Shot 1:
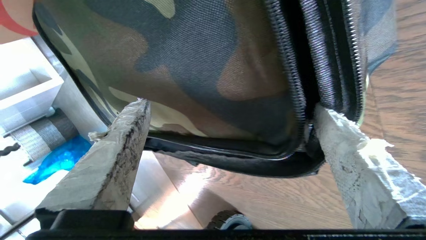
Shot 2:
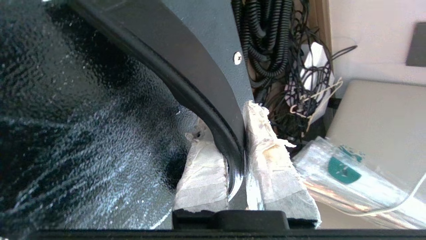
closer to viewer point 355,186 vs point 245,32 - point 245,32
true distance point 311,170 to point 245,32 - 418 mm
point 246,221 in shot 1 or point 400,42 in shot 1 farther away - point 246,221 in shot 1
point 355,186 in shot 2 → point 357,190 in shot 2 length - 11 mm
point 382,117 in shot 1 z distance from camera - 228 mm
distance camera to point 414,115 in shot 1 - 209 mm
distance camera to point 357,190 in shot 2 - 580 mm
